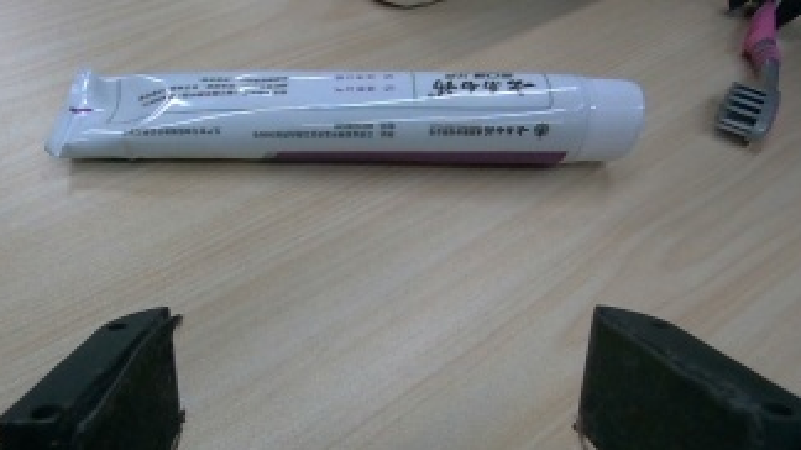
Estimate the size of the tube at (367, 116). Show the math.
Actual size ≈ 20.0 cm
Endpoints: (60, 114), (644, 119)
Apparent size = √((644 - 60)² + (119 - 114)²) = 584 px
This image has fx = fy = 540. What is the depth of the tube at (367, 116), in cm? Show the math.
Depth = focal length · actual size / apparent size = 540 · 20.0 / 584 = 18.5 cm
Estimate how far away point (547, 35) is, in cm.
25.3
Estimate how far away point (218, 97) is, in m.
0.180
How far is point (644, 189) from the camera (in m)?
0.195
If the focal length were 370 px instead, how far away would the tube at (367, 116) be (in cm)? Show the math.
Depth = focal length · actual size / apparent size = 370 · 20.0 / 584 = 12.7 cm
